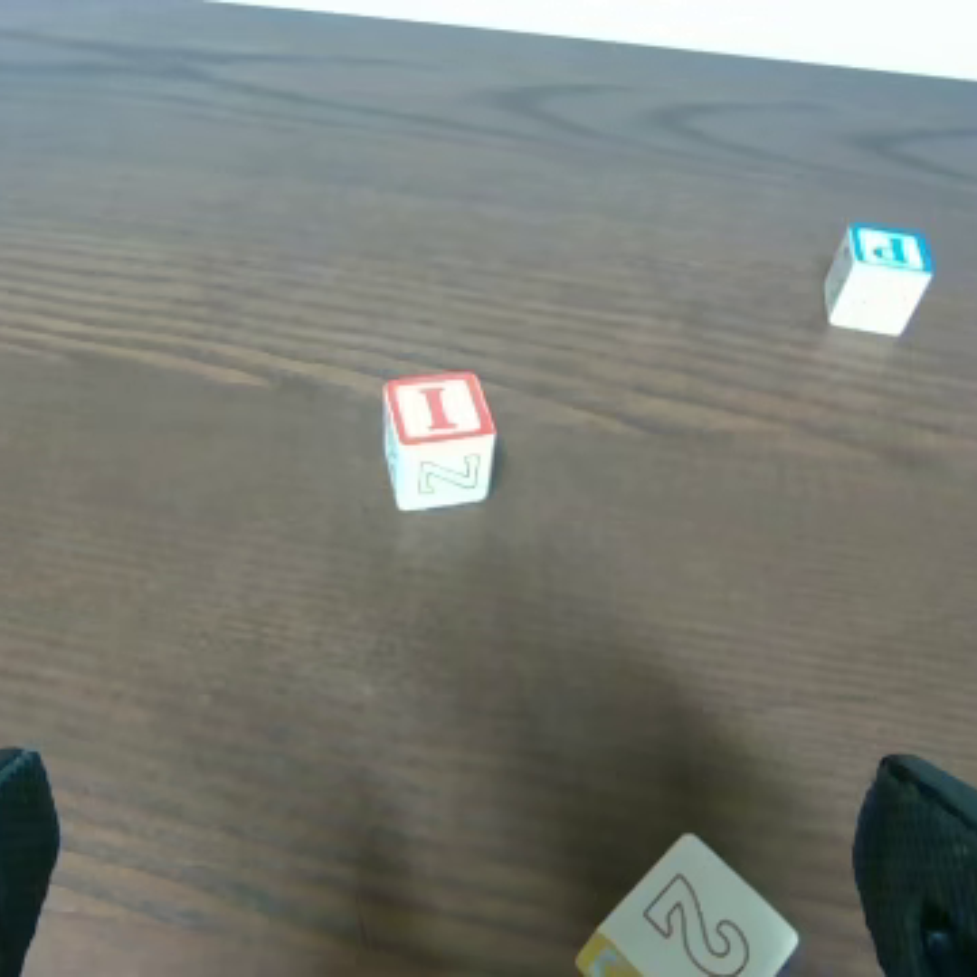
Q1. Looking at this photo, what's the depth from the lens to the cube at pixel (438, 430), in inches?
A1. 10.5 in

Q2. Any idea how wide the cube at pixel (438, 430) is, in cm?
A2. 3.3 cm

